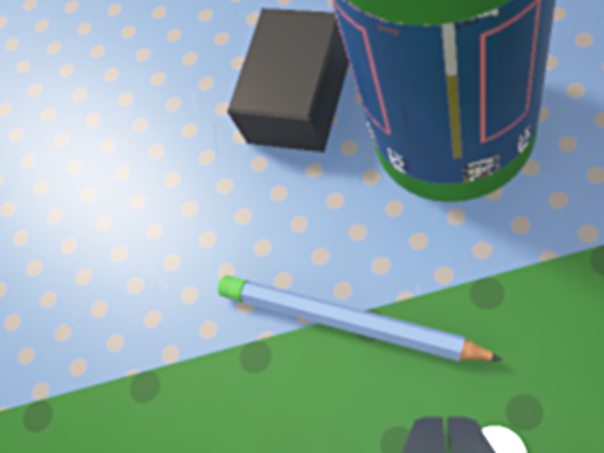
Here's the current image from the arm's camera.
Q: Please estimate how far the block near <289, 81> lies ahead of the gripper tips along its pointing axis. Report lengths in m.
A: approx. 0.168 m
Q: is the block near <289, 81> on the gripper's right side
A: no
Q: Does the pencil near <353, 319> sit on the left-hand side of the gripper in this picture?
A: yes
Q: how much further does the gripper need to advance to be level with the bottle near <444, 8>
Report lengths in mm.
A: approx. 79 mm
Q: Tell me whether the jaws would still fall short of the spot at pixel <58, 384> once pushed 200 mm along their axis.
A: no
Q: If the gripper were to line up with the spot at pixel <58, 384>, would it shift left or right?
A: left
